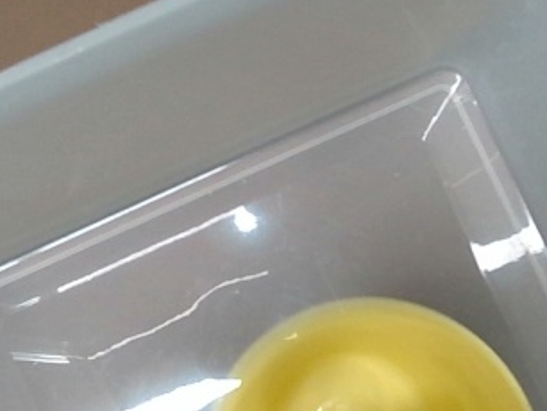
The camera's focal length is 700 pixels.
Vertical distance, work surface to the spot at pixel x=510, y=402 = 8.4 cm
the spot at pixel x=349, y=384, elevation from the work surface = 4.5 cm
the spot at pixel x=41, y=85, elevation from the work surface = 9.9 cm
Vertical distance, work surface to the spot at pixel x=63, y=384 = 0.0 cm
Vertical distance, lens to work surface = 24.7 cm
